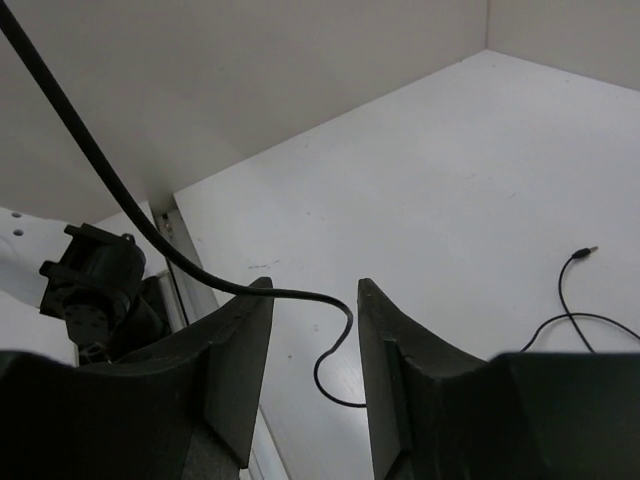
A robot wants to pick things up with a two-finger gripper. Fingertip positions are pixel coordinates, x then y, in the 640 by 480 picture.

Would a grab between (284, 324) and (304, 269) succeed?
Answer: Yes

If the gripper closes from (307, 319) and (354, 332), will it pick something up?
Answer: No

